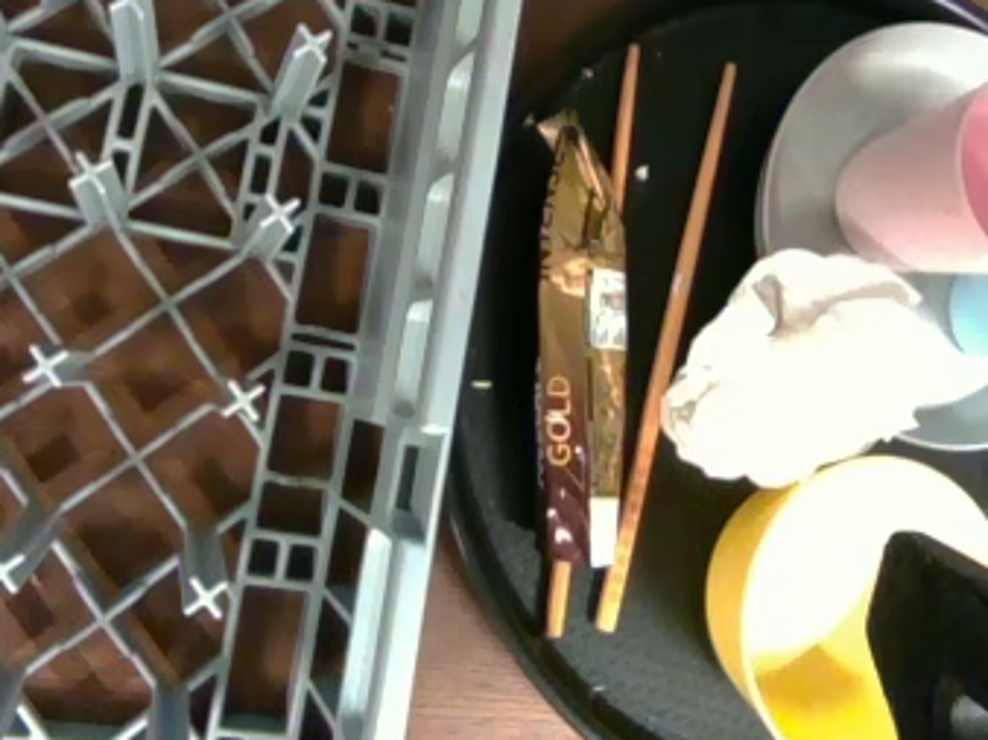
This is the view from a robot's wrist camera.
Question: So is the white tissue left of the fingers, or right of them? Reply in plain English.
Answer: Relative to the gripper, the white tissue is on the right.

Question: How far do I need to slide sideways to line up with the pink cup? Reply in plain English.
Answer: The horizontal offset in the image from the tool tip to the pink cup is 20.1 cm to the right.

Question: What is the depth gap between the gripper fingertips and the pink cup, along the approach direction only? Reply in plain English.
Answer: The forward distance from the fingertips along the gripper's axis to the pink cup is 23.9 cm.

Question: I need the approach-axis distance from the fingertips to the white tissue. Reply in plain English.
Answer: Only counting the approach direction, the white tissue is forward of the fingertip plane by 22.6 cm.

